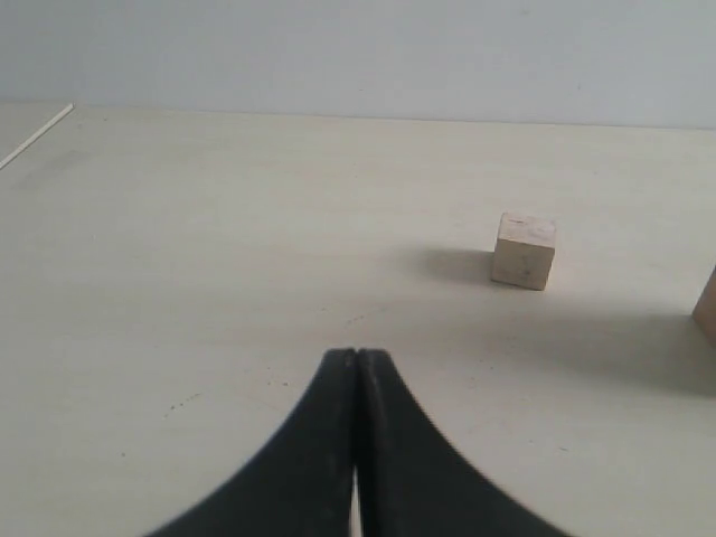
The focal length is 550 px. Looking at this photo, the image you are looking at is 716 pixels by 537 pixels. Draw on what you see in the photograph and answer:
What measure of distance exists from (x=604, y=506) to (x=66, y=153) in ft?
1.852

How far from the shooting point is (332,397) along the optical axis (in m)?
0.093

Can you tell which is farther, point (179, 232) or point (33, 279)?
point (179, 232)

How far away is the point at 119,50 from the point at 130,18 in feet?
0.139

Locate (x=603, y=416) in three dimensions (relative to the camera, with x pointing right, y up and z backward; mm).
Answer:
(143, -100, -321)

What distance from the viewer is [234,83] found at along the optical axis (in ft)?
2.154

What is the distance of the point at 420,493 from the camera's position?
6.7 cm

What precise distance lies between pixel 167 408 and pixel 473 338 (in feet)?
0.644

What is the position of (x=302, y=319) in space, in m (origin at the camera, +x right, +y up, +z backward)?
(-0.037, -0.052, -0.380)

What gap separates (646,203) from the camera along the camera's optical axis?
1.690 ft

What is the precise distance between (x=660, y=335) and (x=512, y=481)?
16.4cm

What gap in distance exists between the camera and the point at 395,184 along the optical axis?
1.763ft

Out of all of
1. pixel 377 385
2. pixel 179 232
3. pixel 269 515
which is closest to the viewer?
pixel 269 515

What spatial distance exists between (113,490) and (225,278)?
0.553ft

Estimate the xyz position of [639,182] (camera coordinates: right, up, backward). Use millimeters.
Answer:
(279, 60, -547)

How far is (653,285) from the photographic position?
1.371ft

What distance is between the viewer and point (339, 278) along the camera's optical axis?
41.7 centimetres

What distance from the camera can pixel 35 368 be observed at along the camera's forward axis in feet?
1.124

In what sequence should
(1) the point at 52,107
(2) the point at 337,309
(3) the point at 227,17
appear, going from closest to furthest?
(2) the point at 337,309, (3) the point at 227,17, (1) the point at 52,107

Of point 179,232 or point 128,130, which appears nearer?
point 179,232

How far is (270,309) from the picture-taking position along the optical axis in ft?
1.274

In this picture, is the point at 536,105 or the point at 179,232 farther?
the point at 536,105

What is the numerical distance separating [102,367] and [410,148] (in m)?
0.382
